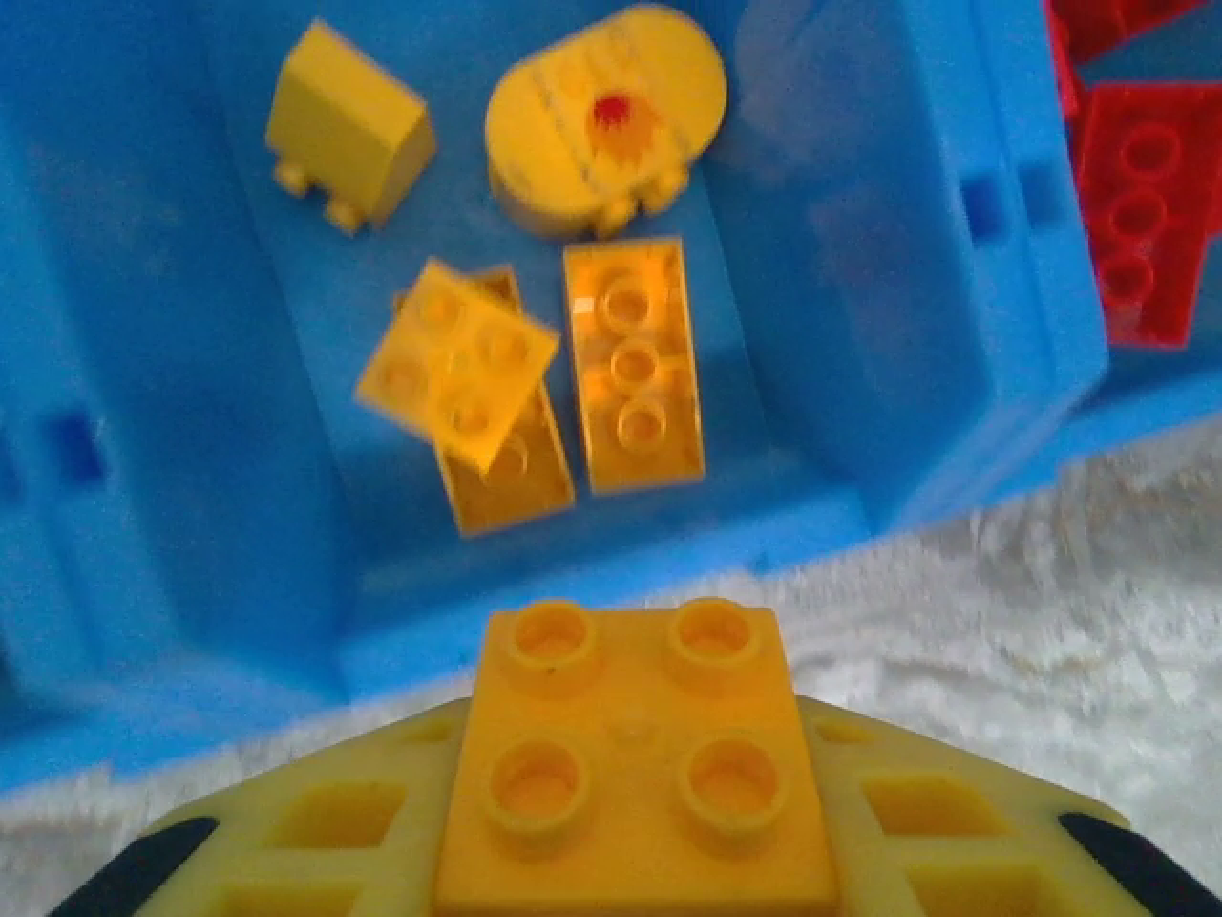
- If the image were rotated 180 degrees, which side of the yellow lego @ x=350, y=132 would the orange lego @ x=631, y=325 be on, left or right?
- left
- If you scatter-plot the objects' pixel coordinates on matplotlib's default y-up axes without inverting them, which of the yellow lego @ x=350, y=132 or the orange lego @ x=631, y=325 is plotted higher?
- the orange lego
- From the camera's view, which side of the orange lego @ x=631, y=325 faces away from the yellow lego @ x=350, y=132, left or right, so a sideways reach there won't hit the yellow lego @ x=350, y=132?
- right
